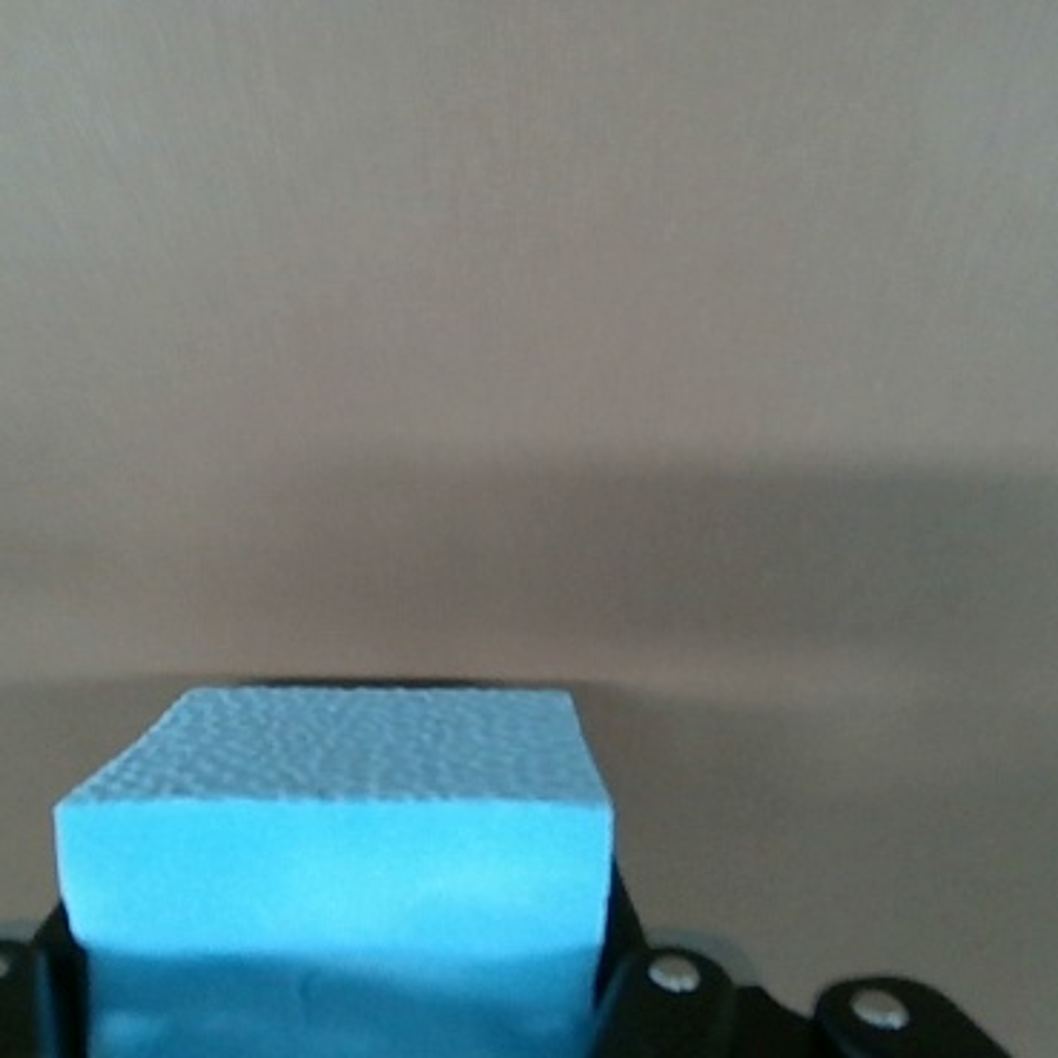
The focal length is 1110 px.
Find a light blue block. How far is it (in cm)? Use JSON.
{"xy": [336, 893], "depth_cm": 11.9}
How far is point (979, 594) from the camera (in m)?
0.182
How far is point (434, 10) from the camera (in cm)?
16.9
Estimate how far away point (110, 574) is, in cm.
18.2
